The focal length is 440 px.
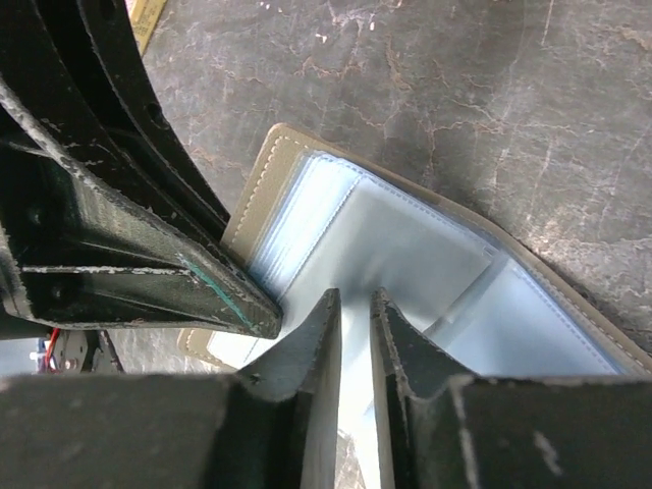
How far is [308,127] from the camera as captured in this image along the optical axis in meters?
0.223

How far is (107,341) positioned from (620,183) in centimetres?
39.8

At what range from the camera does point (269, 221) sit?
5.79 inches

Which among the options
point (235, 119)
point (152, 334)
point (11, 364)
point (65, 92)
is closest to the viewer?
point (65, 92)

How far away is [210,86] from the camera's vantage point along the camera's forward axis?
0.297 meters

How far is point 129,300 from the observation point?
0.158 metres

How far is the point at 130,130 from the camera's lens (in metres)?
0.143

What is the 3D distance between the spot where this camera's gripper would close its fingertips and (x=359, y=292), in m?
0.004

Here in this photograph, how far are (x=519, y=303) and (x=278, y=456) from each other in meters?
0.105

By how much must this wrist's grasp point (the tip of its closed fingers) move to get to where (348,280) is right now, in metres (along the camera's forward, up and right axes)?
(0.002, 0.005, -0.002)

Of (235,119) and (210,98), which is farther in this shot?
(210,98)

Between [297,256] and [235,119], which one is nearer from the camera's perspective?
[297,256]

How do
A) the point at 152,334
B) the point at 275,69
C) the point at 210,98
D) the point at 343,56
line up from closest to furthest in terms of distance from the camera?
1. the point at 343,56
2. the point at 275,69
3. the point at 210,98
4. the point at 152,334

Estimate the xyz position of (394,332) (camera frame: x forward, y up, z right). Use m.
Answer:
(0.100, -0.020, 0.016)

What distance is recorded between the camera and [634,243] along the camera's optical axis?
11.8 cm

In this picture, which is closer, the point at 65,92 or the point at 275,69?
the point at 65,92

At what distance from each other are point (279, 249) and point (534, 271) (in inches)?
3.27

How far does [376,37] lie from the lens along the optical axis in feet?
0.636

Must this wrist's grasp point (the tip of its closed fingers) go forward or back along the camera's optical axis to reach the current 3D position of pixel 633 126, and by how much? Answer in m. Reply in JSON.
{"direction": "back", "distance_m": 0.029}

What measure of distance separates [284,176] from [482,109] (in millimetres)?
75

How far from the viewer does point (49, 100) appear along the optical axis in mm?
115

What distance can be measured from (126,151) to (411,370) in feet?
0.375

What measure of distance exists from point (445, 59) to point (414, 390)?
0.142 m

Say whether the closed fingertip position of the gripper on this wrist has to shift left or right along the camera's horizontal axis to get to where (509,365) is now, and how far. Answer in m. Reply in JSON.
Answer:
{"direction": "right", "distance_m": 0.048}

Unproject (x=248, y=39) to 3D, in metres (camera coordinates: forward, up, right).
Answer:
(0.269, 0.123, -0.046)

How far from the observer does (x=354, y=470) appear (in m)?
0.186

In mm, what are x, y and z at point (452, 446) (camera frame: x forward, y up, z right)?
(36, -17, 11)
